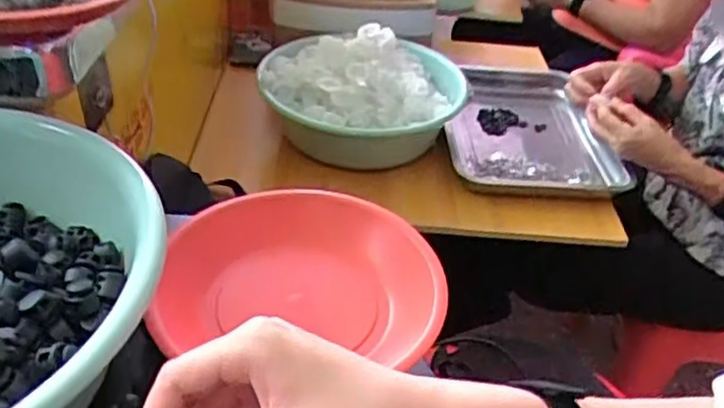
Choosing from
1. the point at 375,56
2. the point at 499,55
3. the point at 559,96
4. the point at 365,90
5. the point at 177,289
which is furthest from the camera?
the point at 499,55

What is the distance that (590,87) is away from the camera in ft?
3.564

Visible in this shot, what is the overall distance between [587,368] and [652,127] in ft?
2.340

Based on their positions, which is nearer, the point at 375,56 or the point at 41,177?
the point at 41,177

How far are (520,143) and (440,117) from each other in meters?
0.253

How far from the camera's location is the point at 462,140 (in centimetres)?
107.0

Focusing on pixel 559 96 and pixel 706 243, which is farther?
pixel 559 96

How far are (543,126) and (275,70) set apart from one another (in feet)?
1.541

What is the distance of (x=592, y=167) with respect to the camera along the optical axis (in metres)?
1.043

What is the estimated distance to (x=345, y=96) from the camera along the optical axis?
3.107 ft

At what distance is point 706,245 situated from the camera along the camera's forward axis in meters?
1.056

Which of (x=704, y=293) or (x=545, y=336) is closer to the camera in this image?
(x=704, y=293)

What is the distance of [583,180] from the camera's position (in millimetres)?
1028

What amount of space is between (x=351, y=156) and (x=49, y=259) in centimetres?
60.3

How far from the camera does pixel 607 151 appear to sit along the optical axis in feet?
3.282

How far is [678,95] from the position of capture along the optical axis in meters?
1.212

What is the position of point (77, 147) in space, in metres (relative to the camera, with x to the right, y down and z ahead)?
(-0.186, -0.037, 0.443)

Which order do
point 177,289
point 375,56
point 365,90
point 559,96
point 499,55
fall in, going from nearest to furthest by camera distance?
1. point 177,289
2. point 365,90
3. point 375,56
4. point 559,96
5. point 499,55

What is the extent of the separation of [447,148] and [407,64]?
0.497ft

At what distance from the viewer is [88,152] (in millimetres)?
439

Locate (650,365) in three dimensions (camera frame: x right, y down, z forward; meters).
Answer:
(0.490, 0.274, 1.152)

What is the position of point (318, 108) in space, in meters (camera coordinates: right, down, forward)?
(-0.062, -0.135, 0.956)

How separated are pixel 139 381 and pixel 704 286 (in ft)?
3.426
